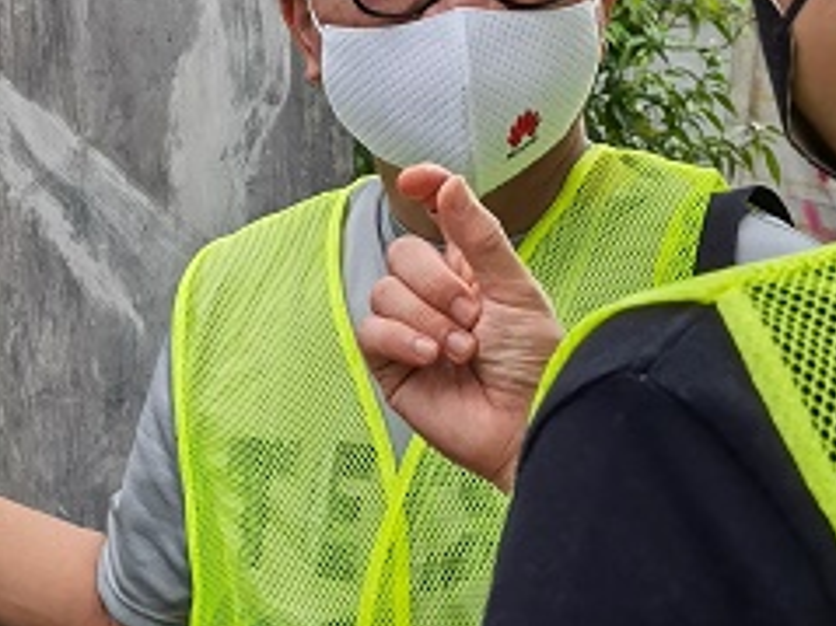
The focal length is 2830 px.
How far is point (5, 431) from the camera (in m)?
2.092
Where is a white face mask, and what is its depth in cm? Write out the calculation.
Pixel: (466, 85)
Opposite edges: (330, 99), (599, 68)
Size in the image = √((599 − 330)² + (99 − 68)²) = 271 px
Real size ≈ 14.5 cm
Distance from the camera = focal length × real size ÷ size in the image = 2830 × 14.5 ÷ 271 = 151.4 cm
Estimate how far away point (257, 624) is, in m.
1.465
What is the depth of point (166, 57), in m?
2.085
